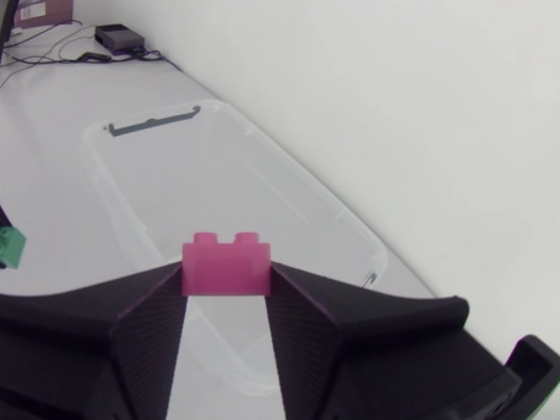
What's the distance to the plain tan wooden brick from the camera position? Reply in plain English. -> I can't tell, because I don't see any plain tan wooden brick.
Locate a red brick with one point. -> (226, 260)
